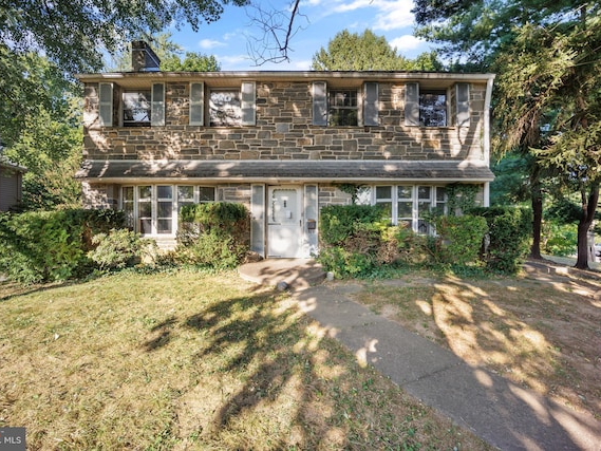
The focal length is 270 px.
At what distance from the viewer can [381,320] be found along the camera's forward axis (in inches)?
160

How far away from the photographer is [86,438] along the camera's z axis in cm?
196

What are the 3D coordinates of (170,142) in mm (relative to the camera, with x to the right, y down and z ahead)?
(-4124, -2643, 8242)

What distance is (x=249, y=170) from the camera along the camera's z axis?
7930 mm

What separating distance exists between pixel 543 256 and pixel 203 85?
18.4 meters

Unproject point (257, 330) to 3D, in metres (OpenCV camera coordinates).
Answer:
(-0.62, 1.47, 3.73)

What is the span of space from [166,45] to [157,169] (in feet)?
53.5

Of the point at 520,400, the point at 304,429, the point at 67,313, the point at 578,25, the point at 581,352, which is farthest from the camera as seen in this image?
the point at 578,25

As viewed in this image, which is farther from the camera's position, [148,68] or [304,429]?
[148,68]

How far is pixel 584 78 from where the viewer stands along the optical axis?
24.8ft

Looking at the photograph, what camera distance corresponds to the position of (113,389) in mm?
2485

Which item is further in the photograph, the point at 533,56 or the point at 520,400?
the point at 533,56

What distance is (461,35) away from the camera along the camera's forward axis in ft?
37.2

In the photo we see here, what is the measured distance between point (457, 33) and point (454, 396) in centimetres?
1400

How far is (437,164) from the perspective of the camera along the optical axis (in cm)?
847

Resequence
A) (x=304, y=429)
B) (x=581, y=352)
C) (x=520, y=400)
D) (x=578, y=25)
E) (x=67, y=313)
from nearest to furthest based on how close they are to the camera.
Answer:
(x=304, y=429)
(x=520, y=400)
(x=581, y=352)
(x=67, y=313)
(x=578, y=25)

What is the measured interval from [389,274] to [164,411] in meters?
5.15

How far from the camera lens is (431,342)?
347 cm

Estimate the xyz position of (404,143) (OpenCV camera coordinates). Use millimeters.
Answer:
(3257, -2625, 8590)

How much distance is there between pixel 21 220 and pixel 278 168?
20.4 ft

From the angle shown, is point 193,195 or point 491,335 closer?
point 491,335

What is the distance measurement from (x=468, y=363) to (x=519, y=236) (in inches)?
202

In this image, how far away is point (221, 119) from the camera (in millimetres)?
8554
